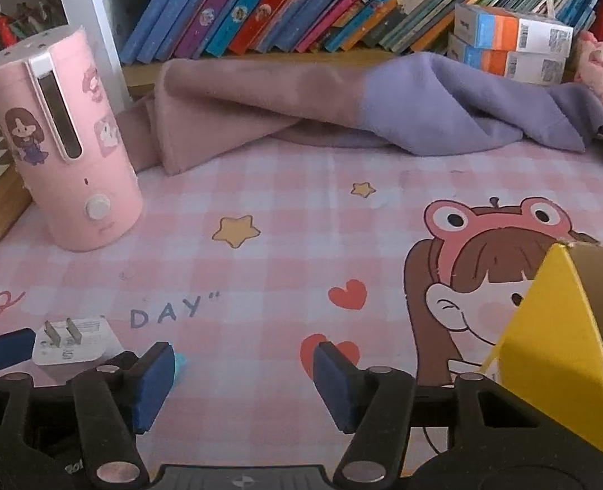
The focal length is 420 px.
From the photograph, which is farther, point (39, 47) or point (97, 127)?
point (97, 127)

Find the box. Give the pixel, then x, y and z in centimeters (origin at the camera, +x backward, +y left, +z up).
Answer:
(562, 354), at (-12.1, -9.2, -3.7)

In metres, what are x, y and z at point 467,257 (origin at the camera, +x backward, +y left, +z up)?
(-0.291, -0.122, -0.009)

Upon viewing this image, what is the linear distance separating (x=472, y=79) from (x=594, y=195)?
0.560 feet

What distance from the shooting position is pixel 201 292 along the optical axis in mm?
275

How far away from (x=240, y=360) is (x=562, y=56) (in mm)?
491

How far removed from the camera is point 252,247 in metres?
0.303

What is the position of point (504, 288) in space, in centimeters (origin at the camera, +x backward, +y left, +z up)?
(-26.9, -14.4, -2.9)

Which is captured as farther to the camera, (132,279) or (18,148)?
(132,279)

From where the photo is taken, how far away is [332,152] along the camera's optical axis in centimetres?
38.9

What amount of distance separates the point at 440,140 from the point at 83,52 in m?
0.312

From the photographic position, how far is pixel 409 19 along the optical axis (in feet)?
1.464

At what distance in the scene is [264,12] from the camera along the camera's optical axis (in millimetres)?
442

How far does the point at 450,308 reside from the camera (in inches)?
10.25

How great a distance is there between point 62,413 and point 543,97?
0.504 m

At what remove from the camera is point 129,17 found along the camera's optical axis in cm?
45.3

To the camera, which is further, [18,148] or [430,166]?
[430,166]

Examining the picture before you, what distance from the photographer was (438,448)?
189 millimetres
